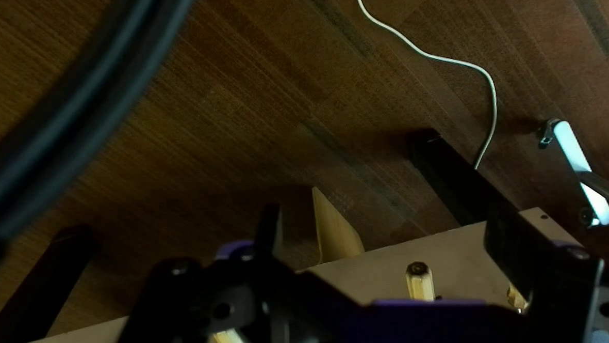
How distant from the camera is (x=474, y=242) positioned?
79.7 centimetres

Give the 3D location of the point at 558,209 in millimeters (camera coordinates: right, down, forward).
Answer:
(1094, 166, 1611)

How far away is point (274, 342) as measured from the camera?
98mm

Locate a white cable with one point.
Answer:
(441, 59)

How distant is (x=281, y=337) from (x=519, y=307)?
0.629 meters

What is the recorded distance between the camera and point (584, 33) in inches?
49.76

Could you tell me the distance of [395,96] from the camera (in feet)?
4.264

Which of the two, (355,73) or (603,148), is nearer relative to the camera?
(355,73)

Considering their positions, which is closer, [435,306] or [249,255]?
[435,306]

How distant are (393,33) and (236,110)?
566 millimetres

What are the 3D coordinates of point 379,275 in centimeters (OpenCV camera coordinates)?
(15.7, 21.7, 78.6)

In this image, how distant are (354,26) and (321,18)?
105mm

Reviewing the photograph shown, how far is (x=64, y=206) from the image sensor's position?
4.489 feet

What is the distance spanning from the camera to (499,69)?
4.248 ft

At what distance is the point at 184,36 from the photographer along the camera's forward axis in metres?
1.155

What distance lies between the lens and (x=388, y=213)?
4.982ft

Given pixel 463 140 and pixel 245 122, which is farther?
pixel 463 140

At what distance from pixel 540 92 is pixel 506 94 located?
0.418 feet
